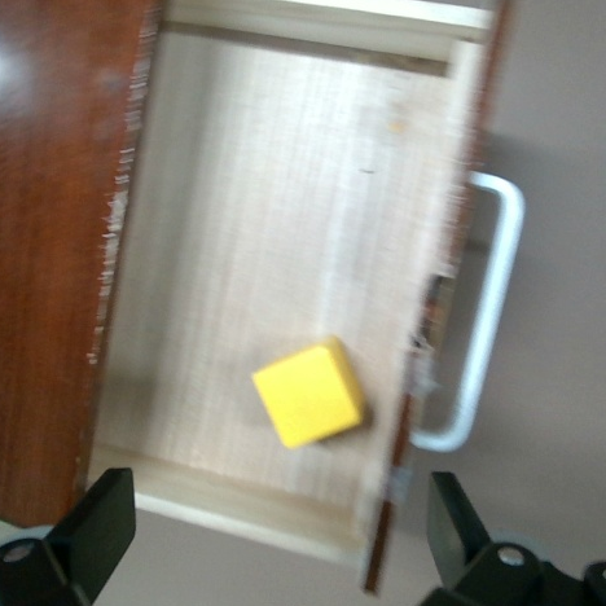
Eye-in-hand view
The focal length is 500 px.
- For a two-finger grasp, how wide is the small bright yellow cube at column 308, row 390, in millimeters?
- 58 millimeters.
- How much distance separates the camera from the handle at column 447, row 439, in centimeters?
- 32.0 centimeters.
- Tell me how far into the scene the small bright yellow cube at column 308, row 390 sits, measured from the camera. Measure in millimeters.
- 307 millimeters.
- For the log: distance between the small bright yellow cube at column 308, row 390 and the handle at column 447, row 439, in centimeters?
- 9.6 centimeters.
